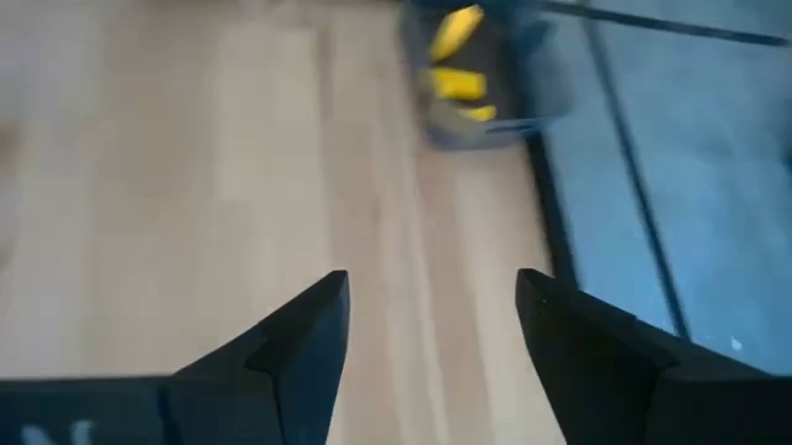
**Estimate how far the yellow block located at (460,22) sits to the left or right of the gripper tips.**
I'd say 5.5 cm to the right.

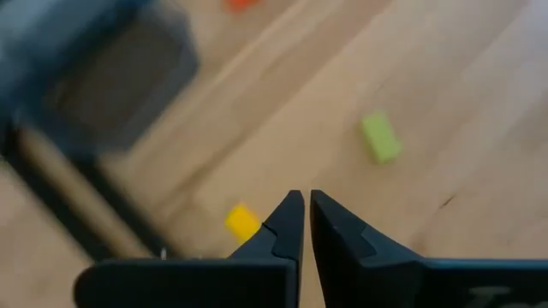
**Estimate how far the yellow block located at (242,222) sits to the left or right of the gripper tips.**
I'd say 5.2 cm to the left.

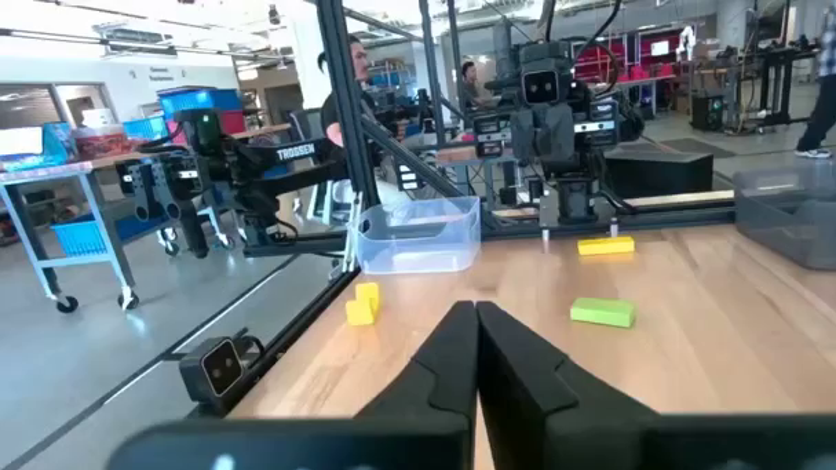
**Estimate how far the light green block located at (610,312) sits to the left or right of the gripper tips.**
I'd say 16.4 cm to the right.

